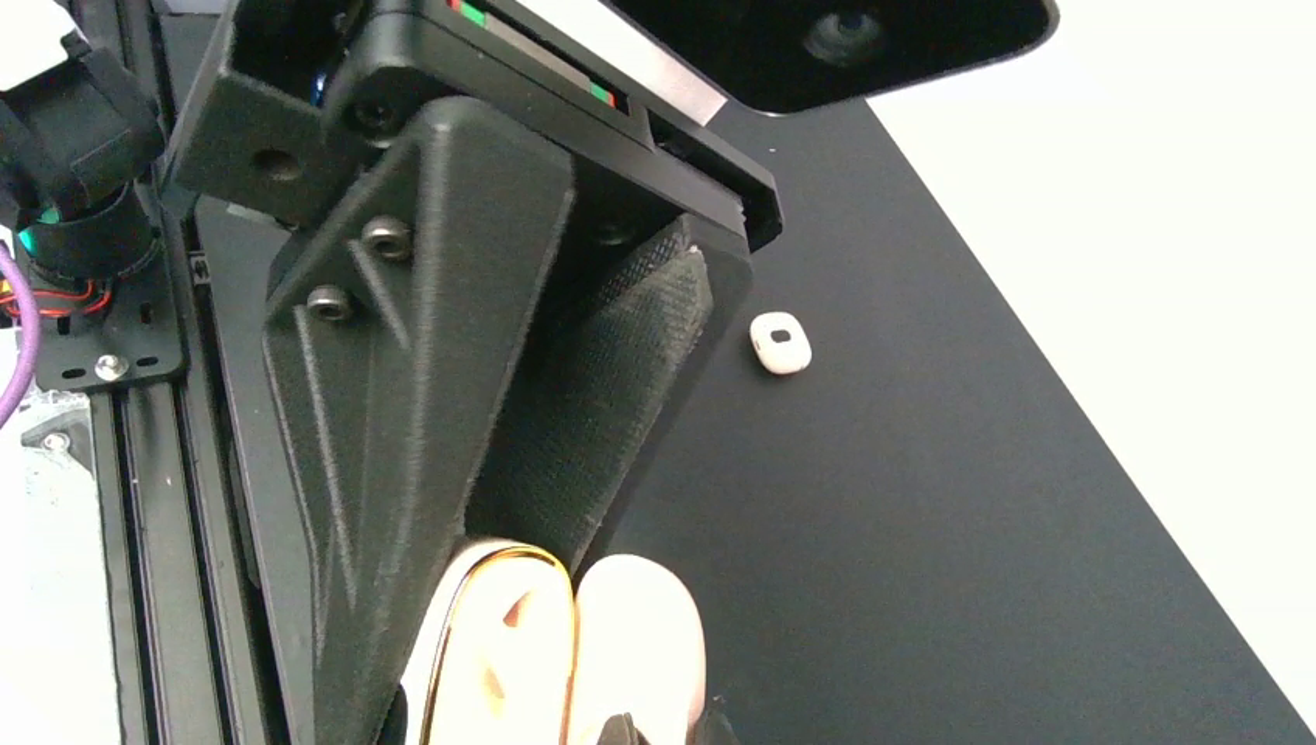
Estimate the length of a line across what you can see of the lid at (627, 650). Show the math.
Real size ≈ 2.0 cm
Edges: (578, 648), (705, 655)
Size in pixels = sqrt((705 - 578)^2 + (655 - 648)^2) = 127 px
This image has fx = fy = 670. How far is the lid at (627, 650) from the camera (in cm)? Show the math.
Depth = focal length * real size / size in pixels = 670 * 2.0 / 127 = 10.6 cm
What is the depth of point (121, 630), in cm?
33.8
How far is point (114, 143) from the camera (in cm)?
33.7
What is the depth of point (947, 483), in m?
0.556
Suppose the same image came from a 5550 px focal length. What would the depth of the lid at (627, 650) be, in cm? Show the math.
Depth = focal length * real size / size in pixels = 5550 * 2.0 / 127 = 87.4 cm
